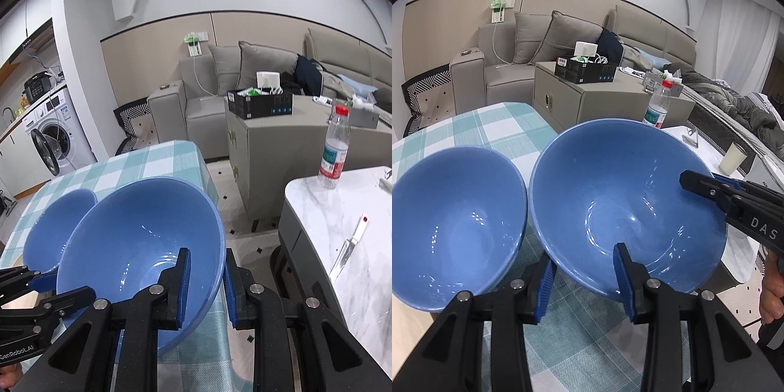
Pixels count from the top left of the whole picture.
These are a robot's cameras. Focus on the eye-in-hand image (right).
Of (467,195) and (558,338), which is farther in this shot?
(467,195)

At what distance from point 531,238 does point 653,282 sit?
0.178m

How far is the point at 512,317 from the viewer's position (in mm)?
54

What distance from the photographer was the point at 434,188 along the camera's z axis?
6.42 inches

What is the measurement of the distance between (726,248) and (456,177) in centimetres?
58.7

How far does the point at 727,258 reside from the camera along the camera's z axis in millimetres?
361

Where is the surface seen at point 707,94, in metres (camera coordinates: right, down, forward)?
(0.999, -0.858, 1.130)

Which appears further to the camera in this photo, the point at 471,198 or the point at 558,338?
the point at 471,198

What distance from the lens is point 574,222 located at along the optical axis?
173 mm

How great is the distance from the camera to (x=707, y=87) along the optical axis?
111.7 centimetres

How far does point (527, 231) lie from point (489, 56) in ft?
5.051

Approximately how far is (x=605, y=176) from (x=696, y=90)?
164.6 centimetres

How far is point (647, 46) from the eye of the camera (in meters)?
1.594

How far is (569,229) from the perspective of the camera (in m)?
0.160

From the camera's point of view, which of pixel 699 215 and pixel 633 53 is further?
pixel 633 53

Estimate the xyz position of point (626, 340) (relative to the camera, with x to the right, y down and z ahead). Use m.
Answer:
(0.045, 0.164, 0.161)

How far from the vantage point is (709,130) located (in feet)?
3.590
